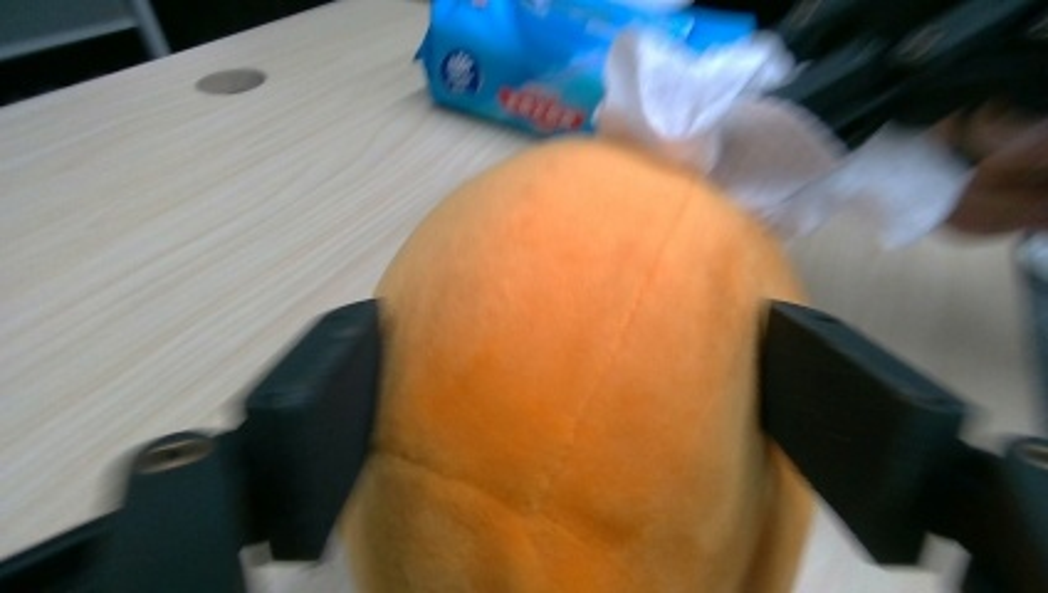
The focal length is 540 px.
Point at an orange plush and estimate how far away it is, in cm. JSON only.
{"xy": [577, 470], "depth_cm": 8.4}
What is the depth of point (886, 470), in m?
0.068
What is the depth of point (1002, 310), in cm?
25.5
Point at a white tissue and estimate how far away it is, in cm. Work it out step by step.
Position in the image: (685, 105)
Edges: (613, 44), (935, 224)
Span in the image = sqrt((935 - 613)^2 + (224 - 44)^2) = 369 px
True span: about 8.8 cm
Distance = focal length * true span / span in the image = 540 * 8.8 / 369 = 12.9 cm
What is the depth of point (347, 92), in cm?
39.9
